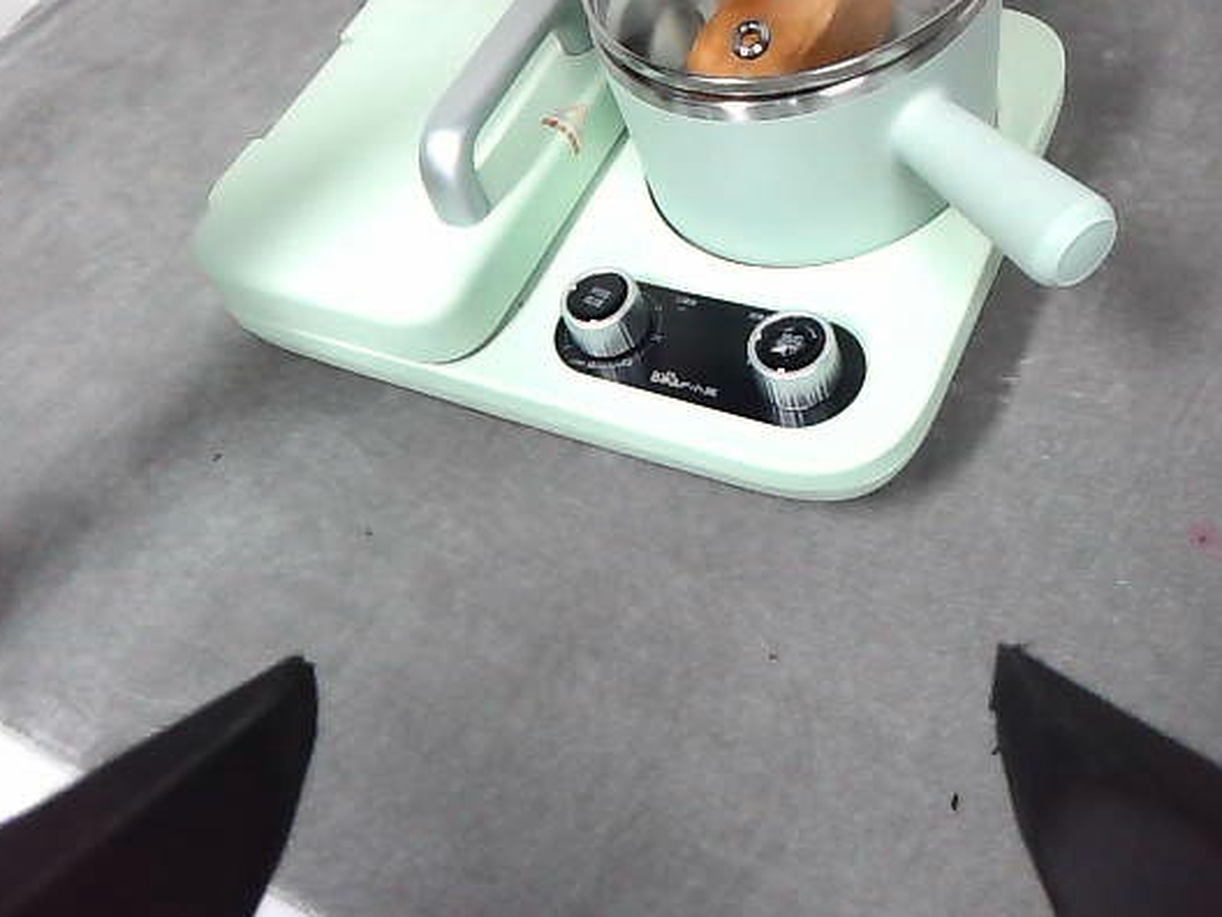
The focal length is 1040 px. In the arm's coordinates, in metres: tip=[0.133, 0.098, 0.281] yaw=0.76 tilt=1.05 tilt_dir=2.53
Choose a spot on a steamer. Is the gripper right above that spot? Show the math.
Steamer: pixel (818, 142)
Spot straight below the gripper: below the picture
Error right in the picture ~ 0.019 m
Error up in the picture ~ 0.254 m
Picture right, in the arm's axes = (cos(yaw), sin(yaw)) = (cos(0.76), sin(0.76)) = (0.725, 0.689)
Picture up, in the arm's axes = (-sin(yaw), cos(yaw)) = (-0.689, 0.725)
Move = error right * picture right + error up * picture up = 0.019 * (0.725, 0.689) + 0.254 * (-0.689, 0.725) = (-0.161, 0.197) m
Goal = tip + move = (0.133, 0.098) + (-0.161, 0.197) = (-0.028, 0.295) m
Length of the move = sqrt((-0.161)**2 + 0.197**2) = 0.254 m
Lined up (within 0.02 m)? 0.254 >= 0.02, so no
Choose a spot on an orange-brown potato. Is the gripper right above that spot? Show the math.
Orange-brown potato: pixel (806, 12)
Spot straight below the gripper: below the picture
Error right in the picture ~ 0.023 m
Error up in the picture ~ 0.303 m
Picture right, in the arm's axes = (cos(yaw), sin(yaw)) = (cos(0.76), sin(0.76)) = (0.725, 0.689)
Picture up, in the arm's axes = (-sin(yaw), cos(yaw)) = (-0.689, 0.725)
Move = error right * picture right + error up * picture up = 0.023 * (0.725, 0.689) + 0.303 * (-0.689, 0.725) = (-0.192, 0.236) m
Goal = tip + move = (0.133, 0.098) + (-0.192, 0.236) = (-0.059, 0.334) m
Length of the move = sqrt((-0.192)**2 + 0.236**2) = 0.304 m
Lined up (within 0.02 m)? 0.304 >= 0.02, so no
